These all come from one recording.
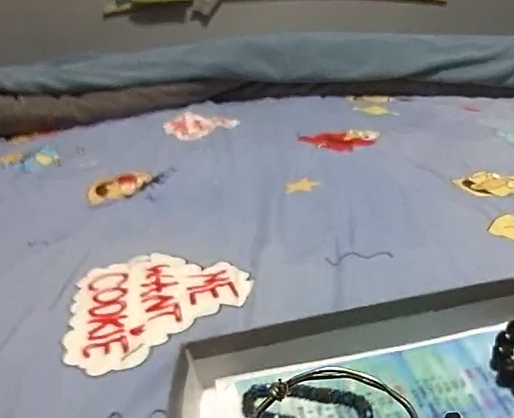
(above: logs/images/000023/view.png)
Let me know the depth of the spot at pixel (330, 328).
27.6cm
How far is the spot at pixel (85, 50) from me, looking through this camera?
210.3cm
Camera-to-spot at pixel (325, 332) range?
27.6cm
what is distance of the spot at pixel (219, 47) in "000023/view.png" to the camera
111.7cm
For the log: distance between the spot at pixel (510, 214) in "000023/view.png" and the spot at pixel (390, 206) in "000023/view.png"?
13.0cm
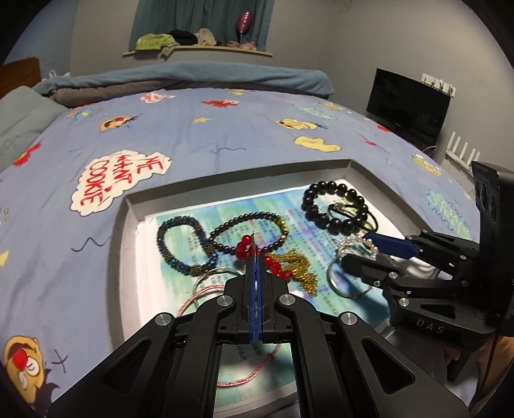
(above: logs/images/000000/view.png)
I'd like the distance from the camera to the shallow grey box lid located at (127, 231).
14.7cm
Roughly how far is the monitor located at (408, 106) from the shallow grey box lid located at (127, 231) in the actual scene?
172.2cm
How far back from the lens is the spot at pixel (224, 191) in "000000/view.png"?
20.5cm
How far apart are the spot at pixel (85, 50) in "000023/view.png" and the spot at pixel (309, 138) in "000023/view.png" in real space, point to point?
174.4cm
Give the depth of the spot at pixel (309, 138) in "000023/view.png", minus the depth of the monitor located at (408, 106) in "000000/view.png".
-22.7cm
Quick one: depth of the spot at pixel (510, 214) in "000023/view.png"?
45.1cm
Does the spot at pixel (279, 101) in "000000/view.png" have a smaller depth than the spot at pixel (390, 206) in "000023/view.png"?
no
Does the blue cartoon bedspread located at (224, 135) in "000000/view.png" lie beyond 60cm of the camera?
no
